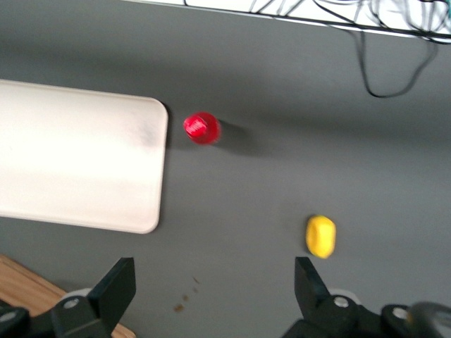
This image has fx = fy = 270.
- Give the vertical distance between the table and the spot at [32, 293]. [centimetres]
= 4.3
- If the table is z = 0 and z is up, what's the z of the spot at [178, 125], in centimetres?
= 0.0
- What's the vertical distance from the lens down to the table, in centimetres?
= 53.6
